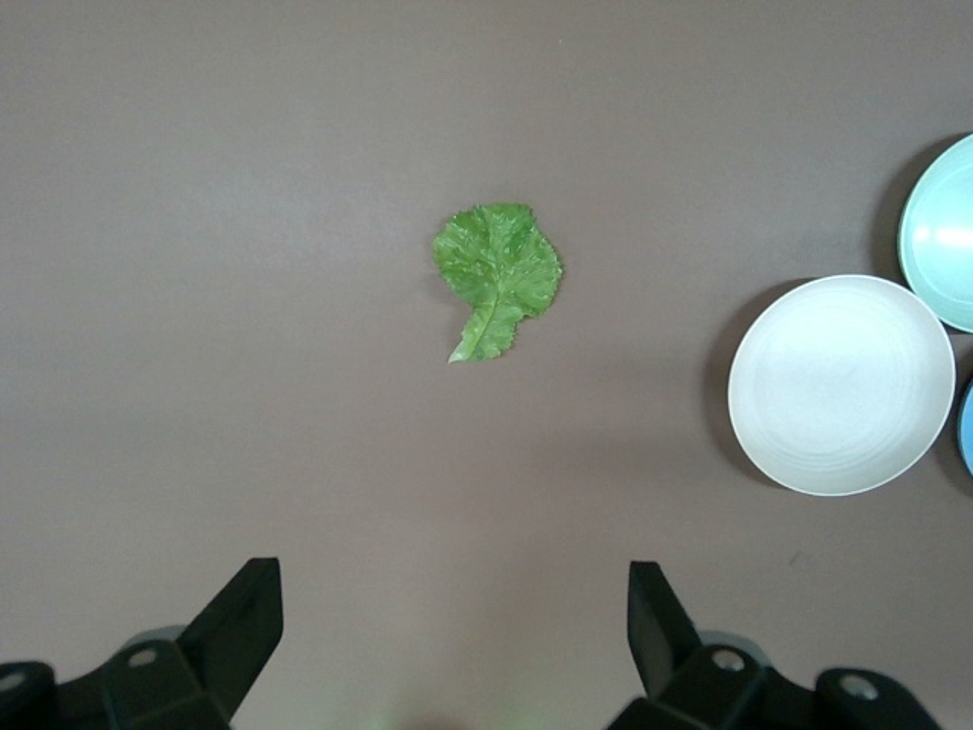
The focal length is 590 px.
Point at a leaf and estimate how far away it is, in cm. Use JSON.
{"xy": [494, 257], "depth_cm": 58.9}
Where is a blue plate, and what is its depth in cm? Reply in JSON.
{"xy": [937, 219], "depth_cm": 57.6}
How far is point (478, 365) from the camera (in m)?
0.617
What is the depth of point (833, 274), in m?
0.596
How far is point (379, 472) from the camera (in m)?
0.636
